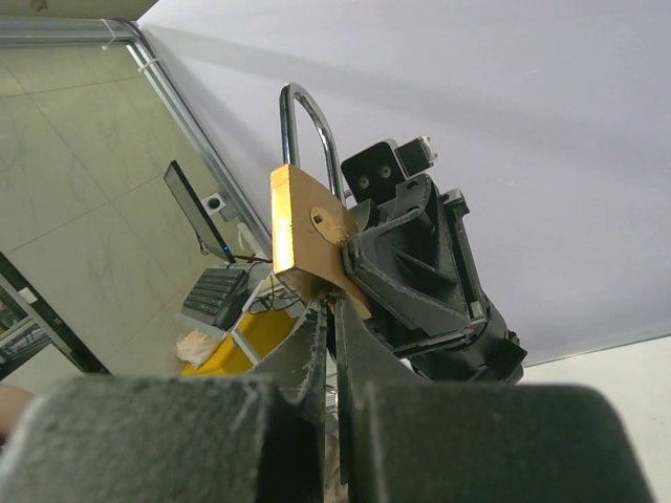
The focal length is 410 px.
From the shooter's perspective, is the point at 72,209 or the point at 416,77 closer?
the point at 416,77

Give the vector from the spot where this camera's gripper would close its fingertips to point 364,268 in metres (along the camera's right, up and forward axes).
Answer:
(0.012, 0.012, 0.006)

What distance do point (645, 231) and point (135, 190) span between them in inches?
120.42

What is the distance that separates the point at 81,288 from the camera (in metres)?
2.456

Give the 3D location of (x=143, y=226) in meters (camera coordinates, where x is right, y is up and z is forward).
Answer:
(-1.396, 0.197, 2.921)

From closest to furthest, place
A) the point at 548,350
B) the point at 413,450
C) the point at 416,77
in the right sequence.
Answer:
the point at 413,450, the point at 416,77, the point at 548,350

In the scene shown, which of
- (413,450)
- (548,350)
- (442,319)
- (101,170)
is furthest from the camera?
(101,170)

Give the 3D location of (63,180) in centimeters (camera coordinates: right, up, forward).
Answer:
(-173.9, 46.7, 256.5)

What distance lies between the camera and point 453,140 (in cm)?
71.5

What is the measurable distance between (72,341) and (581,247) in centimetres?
258.8

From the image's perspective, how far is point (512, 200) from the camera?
0.737 m

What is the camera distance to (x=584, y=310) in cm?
80.3

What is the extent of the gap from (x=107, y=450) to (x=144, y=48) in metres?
0.906

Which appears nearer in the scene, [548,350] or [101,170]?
[548,350]

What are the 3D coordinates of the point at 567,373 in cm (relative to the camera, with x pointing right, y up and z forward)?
(42.4, -21.9, 74.3)

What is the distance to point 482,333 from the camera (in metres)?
0.274

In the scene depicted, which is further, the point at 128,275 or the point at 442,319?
the point at 128,275

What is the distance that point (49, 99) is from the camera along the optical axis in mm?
2652

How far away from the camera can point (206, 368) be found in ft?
8.835

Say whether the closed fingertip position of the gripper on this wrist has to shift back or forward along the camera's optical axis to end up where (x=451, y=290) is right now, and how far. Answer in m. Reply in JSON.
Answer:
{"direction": "forward", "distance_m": 0.056}

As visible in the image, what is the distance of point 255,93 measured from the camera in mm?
767

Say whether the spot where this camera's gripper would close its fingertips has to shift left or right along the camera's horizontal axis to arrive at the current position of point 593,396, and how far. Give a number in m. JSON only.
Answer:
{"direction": "right", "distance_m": 0.023}

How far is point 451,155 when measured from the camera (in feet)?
2.386

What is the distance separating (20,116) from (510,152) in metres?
2.932

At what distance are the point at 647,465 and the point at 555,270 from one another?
342mm

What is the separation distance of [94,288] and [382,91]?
2458mm

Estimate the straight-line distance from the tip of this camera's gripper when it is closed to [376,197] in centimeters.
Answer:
16.5
